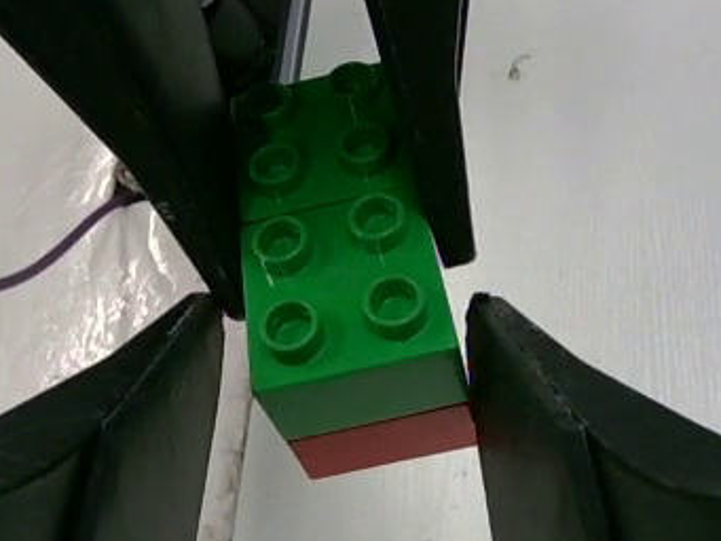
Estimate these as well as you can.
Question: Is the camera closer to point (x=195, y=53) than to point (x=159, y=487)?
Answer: No.

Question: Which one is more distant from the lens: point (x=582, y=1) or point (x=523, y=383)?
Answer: Point (x=582, y=1).

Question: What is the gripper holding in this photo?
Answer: It is holding green studded toy bricks with a red brick beneath them.

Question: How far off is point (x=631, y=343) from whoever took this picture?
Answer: 38.4 centimeters.

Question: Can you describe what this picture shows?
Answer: Black gripper fingers surround a stack of green and red toy bricks above a pale surface, with a purple cable off to the left.

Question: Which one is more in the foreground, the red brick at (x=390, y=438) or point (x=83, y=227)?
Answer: The red brick at (x=390, y=438).

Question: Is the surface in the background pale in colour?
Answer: Yes, the background surface is pale.

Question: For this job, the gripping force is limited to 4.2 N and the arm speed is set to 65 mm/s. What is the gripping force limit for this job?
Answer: The gripping force limit is 4.2 N.

